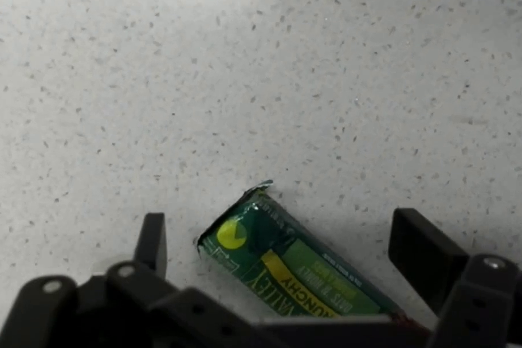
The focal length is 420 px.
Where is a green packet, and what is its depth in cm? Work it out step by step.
Pixel: (257, 241)
Edges: (271, 307), (329, 249)
Apparent size = √((329 − 271)² + (307 − 249)²) = 82 px
Physical size ≈ 3.9 cm
Depth = focal length × physical size ÷ apparent size = 420 × 3.9 ÷ 82 = 20.0 cm
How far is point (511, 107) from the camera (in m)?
0.198
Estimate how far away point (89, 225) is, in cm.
22.8
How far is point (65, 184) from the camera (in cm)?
22.6
